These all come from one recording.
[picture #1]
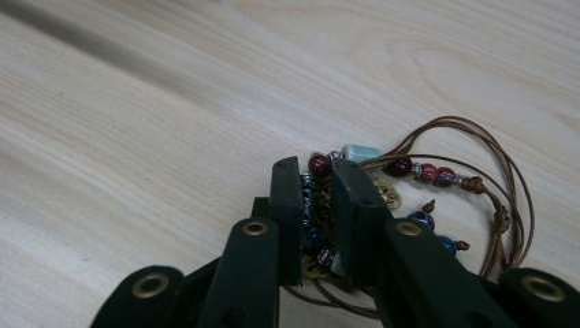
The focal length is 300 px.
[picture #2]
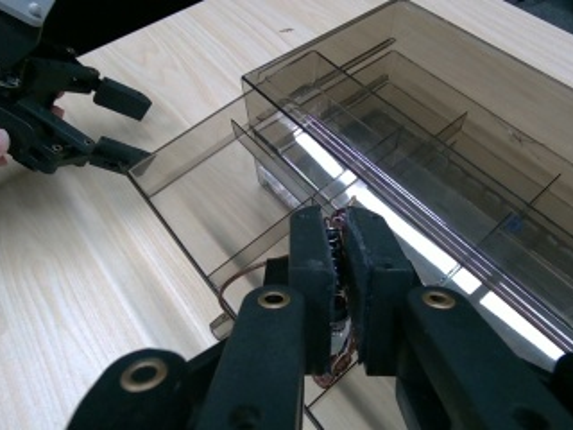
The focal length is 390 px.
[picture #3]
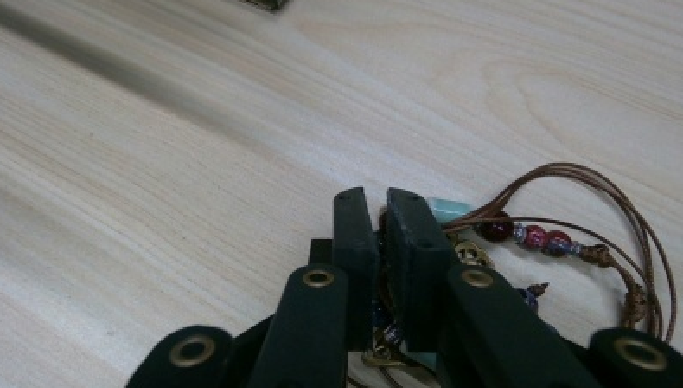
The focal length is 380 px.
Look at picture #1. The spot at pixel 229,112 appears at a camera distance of 125 mm.
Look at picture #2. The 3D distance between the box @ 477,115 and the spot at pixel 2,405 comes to 353 mm.
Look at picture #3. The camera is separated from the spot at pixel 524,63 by 142 mm.
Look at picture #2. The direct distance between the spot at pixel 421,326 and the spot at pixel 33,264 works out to 304 mm.
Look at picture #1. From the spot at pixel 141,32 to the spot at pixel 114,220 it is 86 mm.
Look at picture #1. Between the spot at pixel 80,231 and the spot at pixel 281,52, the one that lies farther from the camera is the spot at pixel 281,52.
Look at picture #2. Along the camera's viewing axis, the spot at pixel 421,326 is 64 mm out.
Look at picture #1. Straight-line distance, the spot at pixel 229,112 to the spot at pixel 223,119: 4 mm.
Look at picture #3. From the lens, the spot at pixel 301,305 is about 63 mm away.
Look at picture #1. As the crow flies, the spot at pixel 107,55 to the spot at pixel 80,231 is 77 mm.
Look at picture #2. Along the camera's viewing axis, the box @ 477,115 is 262 mm out.
